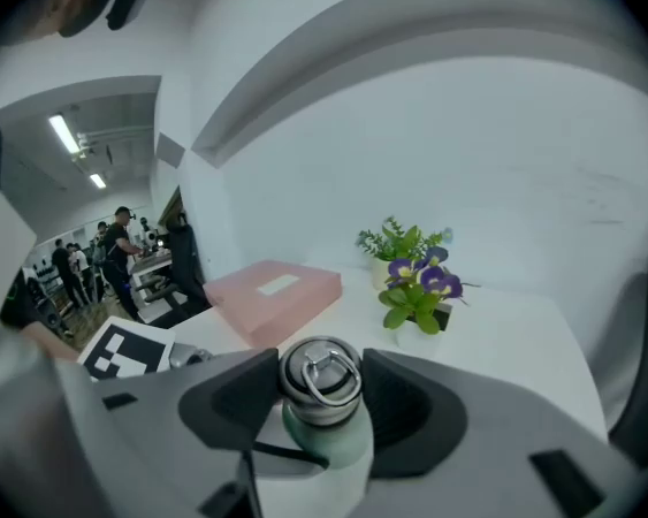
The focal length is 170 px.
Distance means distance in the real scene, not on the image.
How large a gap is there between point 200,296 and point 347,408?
4.678ft

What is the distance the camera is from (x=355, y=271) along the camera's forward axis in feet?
1.814

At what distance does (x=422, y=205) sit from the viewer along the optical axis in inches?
15.70

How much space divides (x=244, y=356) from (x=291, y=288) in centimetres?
26.8

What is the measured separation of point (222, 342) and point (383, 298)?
0.310 metres

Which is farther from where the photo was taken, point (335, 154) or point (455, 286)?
point (335, 154)

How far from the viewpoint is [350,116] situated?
1.369 feet

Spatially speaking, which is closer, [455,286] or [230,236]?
[455,286]

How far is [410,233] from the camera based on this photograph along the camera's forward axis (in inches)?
14.89

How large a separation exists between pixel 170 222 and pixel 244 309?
53.37 inches

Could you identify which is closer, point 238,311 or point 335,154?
point 238,311

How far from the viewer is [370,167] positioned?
44.4cm

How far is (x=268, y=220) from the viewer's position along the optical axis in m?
0.782

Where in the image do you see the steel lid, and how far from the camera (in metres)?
[320, 376], 0.094 metres

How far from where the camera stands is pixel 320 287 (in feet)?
1.166

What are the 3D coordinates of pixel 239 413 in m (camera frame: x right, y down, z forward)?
(-0.040, 0.075, 0.061)

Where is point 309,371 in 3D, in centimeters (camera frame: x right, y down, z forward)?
(-0.9, 6.9, 9.5)

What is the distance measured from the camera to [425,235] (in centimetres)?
41.7
